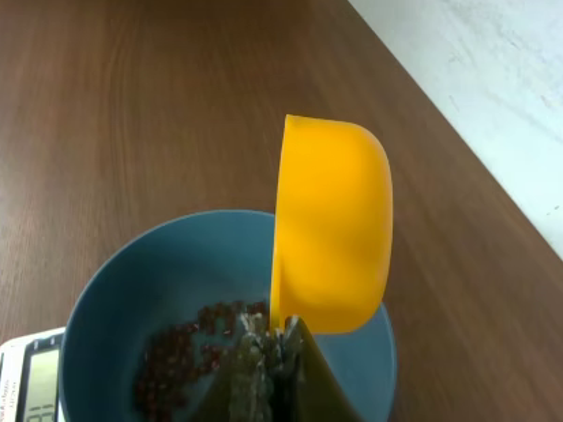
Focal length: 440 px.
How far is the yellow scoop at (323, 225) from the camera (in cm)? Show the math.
Actual size ≈ 3.0 cm
Opposite edges: (276, 222), (391, 231)
Apparent size = √((391 − 276)² + (231 − 222)²) = 115 px
Distance = focal length × actual size / apparent size = 440 × 3.0 / 115 = 11.5 cm
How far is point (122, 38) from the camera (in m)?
0.628
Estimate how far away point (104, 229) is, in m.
0.390
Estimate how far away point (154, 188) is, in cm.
43.1
